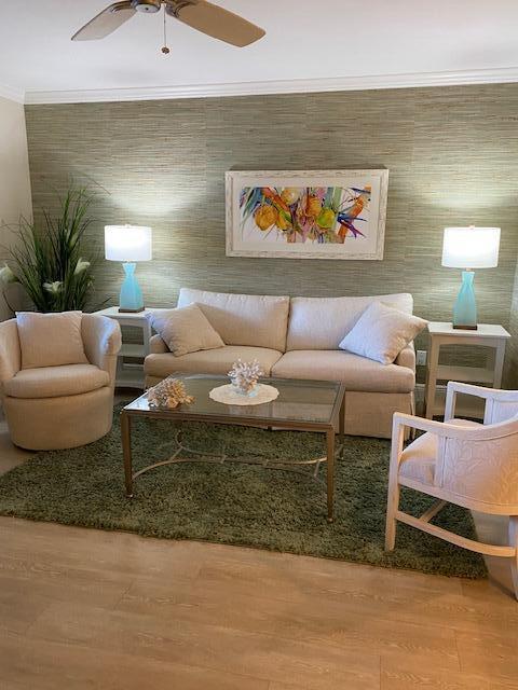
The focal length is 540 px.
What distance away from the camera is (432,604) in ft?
6.78

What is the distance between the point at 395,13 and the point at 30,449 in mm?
3200

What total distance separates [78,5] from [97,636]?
287cm

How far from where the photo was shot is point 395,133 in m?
4.09

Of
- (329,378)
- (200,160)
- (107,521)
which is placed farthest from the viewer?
(200,160)

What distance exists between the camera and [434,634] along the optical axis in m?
1.92

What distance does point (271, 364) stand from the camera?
3740 millimetres

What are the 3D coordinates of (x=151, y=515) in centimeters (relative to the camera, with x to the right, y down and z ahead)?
(-52, 83, 263)

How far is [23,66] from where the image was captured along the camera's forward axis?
3818 mm

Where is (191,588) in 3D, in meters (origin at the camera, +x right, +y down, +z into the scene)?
(-0.27, 0.97, 2.15)

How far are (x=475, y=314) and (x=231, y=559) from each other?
2.53 m

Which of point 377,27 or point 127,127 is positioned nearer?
point 377,27

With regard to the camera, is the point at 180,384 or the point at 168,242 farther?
the point at 168,242

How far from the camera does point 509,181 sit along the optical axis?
13.0 feet

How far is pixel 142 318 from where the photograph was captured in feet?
14.0

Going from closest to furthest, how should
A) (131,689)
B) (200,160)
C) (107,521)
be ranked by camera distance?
1. (131,689)
2. (107,521)
3. (200,160)

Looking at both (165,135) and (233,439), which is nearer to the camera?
(233,439)

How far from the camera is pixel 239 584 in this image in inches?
85.5

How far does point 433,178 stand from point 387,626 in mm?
3243

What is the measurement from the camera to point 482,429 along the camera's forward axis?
2027mm

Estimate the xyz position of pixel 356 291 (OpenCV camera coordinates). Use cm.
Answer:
(80, -44, 439)

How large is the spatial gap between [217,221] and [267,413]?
2.37 m

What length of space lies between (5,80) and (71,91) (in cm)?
52
